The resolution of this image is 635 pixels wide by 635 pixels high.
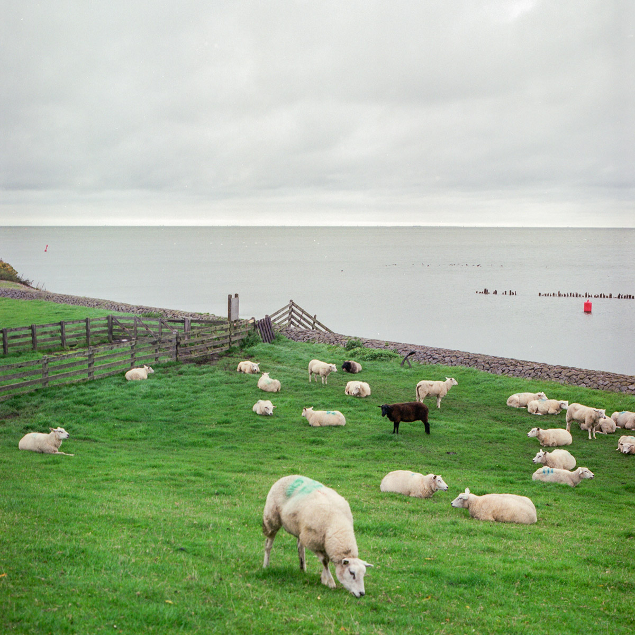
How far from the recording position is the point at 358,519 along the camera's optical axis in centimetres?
1020

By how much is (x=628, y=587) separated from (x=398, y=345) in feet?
98.4

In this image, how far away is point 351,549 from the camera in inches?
270

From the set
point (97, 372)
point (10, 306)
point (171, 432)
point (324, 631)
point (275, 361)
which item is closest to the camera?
point (324, 631)

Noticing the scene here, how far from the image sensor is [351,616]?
625 centimetres

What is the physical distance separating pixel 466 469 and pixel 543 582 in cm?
710

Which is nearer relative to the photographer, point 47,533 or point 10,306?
point 47,533

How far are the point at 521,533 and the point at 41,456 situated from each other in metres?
11.4

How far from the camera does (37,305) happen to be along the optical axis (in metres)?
40.9

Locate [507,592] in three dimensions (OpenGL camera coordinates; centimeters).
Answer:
(268, -388, -767)

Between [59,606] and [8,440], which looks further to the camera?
[8,440]

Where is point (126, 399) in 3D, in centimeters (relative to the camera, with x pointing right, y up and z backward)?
(-702, -300, -1995)

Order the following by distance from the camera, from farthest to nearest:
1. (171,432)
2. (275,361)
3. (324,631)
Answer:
(275,361) → (171,432) → (324,631)

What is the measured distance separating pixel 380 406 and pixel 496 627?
13.4 m

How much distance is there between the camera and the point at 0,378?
1842 centimetres

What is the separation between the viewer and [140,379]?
882 inches

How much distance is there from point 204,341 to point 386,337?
2826 cm

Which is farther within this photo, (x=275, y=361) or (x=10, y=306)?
(x=10, y=306)

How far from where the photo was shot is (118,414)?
727 inches

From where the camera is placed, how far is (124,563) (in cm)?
725

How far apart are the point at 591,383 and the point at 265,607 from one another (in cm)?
2588

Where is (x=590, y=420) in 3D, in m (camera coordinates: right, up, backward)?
(9.19, -3.47, -18.31)

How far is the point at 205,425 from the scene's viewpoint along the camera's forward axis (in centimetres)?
1827
